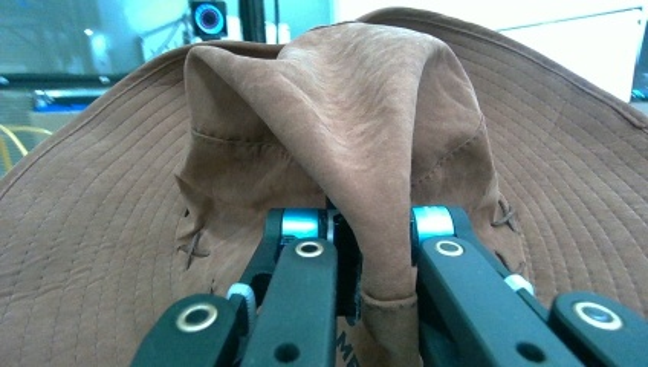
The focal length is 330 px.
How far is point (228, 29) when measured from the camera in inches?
47.52

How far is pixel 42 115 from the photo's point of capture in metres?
1.551

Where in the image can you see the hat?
(321, 115)

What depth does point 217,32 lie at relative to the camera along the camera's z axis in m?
1.192
